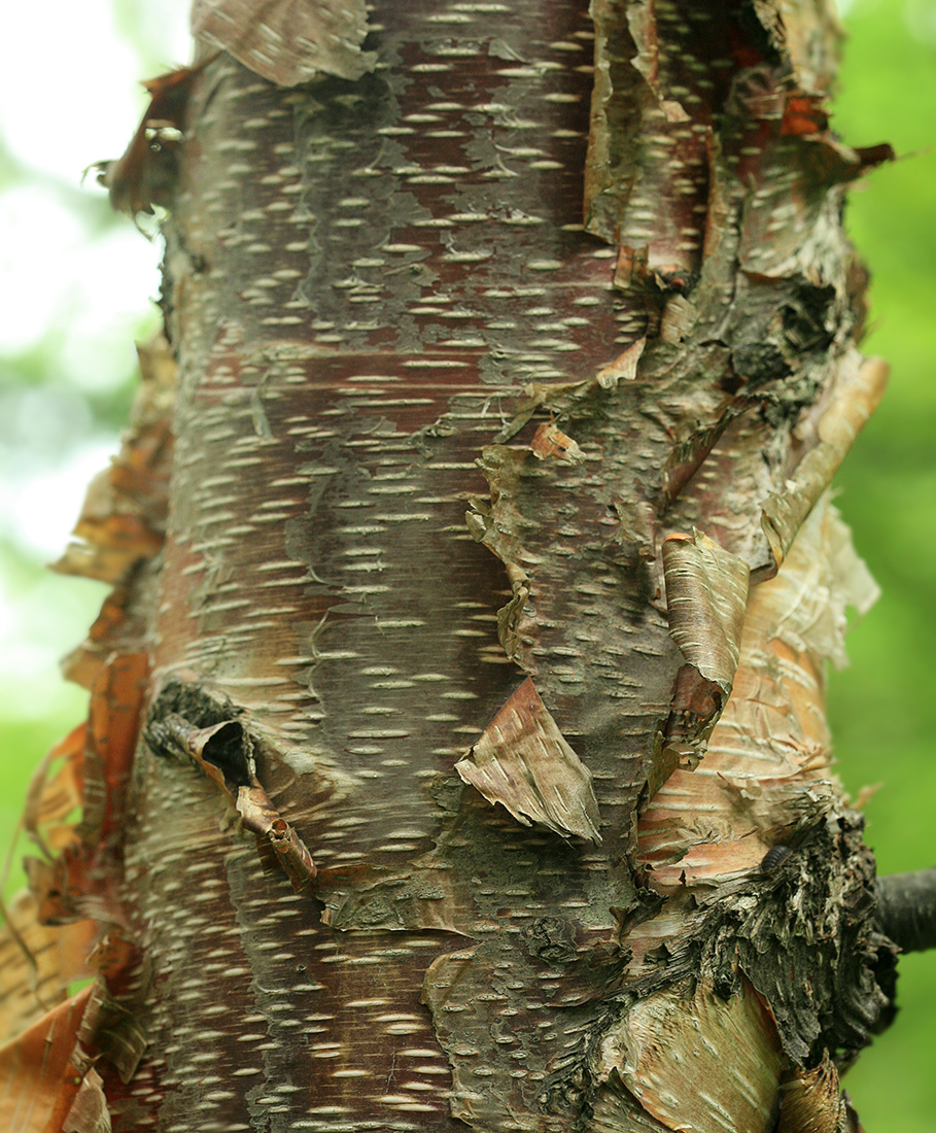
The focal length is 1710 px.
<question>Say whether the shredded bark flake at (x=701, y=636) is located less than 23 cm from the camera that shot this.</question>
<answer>No</answer>
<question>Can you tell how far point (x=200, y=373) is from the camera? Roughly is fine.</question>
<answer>52 cm</answer>
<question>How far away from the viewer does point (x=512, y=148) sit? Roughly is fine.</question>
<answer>49 cm</answer>
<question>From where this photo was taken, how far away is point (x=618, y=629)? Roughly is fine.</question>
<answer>47 cm</answer>
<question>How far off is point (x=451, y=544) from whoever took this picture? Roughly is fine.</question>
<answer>47 cm</answer>
